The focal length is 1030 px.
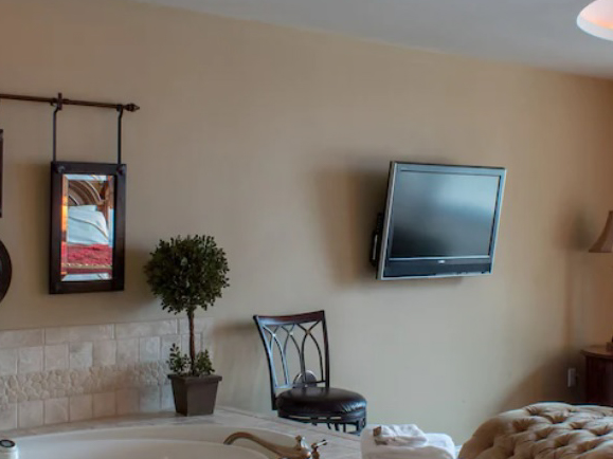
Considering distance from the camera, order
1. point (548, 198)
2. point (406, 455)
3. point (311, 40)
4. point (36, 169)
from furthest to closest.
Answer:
1. point (548, 198)
2. point (311, 40)
3. point (36, 169)
4. point (406, 455)

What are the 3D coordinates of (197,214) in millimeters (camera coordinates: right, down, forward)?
(-502, -70, 4843)

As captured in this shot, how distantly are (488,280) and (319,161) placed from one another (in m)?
1.45

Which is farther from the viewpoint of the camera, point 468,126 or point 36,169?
point 468,126

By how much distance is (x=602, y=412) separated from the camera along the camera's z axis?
485 centimetres

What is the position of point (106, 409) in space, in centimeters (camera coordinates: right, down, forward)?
(-87, 79, 457)

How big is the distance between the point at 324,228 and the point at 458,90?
1.25 m

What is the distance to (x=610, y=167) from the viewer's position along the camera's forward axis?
6.80m

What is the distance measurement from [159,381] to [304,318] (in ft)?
2.59

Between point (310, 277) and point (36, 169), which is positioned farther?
point (310, 277)

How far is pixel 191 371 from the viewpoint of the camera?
4601mm

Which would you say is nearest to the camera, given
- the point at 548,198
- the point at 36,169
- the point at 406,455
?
the point at 406,455

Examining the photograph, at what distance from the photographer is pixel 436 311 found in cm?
580

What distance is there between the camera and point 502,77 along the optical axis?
613 cm

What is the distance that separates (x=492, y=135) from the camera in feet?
19.9

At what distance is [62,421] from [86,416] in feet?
0.36

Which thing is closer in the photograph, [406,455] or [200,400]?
[406,455]

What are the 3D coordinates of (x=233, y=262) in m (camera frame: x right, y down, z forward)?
(-0.34, 0.16, 4.95)

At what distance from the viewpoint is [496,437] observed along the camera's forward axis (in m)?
4.54

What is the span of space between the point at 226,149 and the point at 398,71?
121cm

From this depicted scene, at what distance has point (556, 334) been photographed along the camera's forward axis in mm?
6500

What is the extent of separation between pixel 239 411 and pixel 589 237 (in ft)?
10.0

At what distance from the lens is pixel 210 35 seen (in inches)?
192
